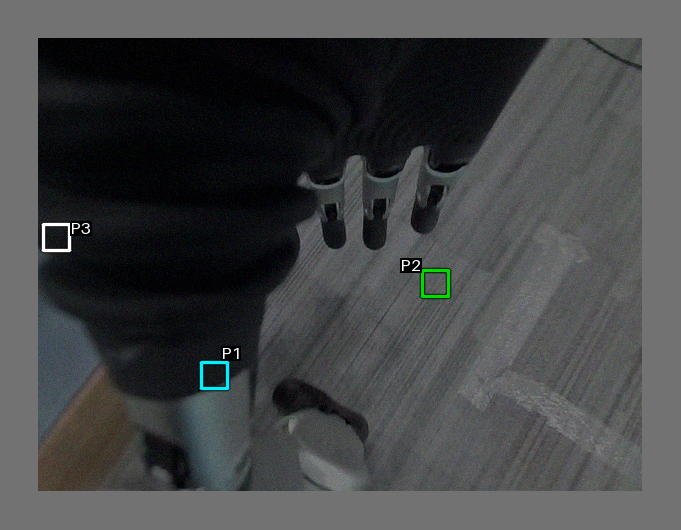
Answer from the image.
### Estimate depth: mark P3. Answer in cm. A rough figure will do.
Looks like 5 centimetres.

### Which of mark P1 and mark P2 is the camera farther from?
My answer is mark P2.

